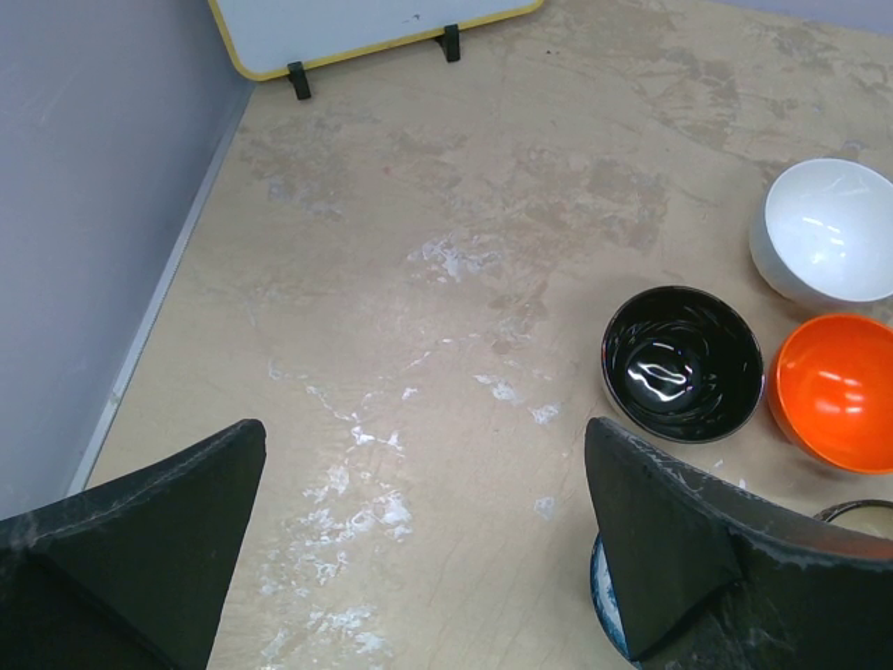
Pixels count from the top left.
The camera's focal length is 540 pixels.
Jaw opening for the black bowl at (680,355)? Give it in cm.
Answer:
11.0 centimeters
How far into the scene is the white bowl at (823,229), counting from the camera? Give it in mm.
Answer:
436 millimeters
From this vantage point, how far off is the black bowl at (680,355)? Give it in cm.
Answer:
40.9 centimeters
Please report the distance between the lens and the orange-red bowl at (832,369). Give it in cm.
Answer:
40.3 centimeters
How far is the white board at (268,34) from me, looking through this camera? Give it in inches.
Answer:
18.1 inches
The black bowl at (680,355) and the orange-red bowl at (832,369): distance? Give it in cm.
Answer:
11.3 centimeters
